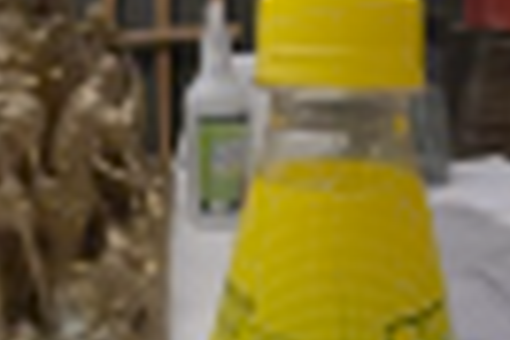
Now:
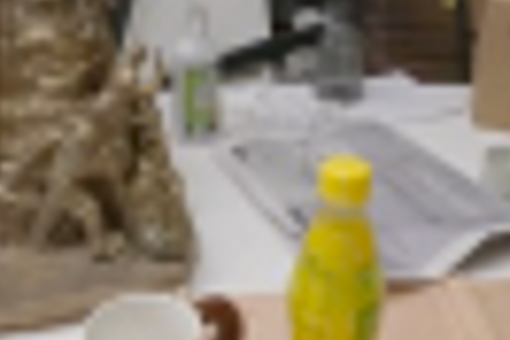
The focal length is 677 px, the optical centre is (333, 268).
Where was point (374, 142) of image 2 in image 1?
[463, 229]
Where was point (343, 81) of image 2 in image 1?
[427, 162]
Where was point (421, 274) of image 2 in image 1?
out of view
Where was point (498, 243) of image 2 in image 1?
out of view
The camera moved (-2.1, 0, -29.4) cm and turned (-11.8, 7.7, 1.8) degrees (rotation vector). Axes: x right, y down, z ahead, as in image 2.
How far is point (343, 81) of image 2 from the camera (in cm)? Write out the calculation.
Same point in image 1: (427, 162)
Lens distortion: too large to triangulate
Depth by eye ≈ 108.9 cm
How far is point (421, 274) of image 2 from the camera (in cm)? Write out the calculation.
Same point in image 1: out of view, so can't triangulate
Depth by eye ≈ 68.1 cm
